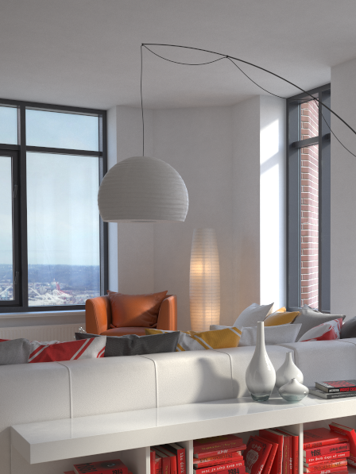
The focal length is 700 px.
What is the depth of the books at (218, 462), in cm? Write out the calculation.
Edge pixels: (193, 465), (243, 458)
Physical size ≈ 23.8 cm
Size in pixels = sqrt((243 - 193)^2 + (465 - 458)^2) = 50 px
Depth = focal length * physical size / size in pixels = 700 * 23.8 / 50 = 333.2 cm
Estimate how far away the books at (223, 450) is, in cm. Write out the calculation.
Edge pixels: (193, 453), (245, 449)
Physical size ≈ 24.8 cm
Size in pixels = sqrt((245 - 193)^2 + (453 - 449)^2) = 52 px
Depth = focal length * physical size / size in pixels = 700 * 24.8 / 52 = 333.8 cm
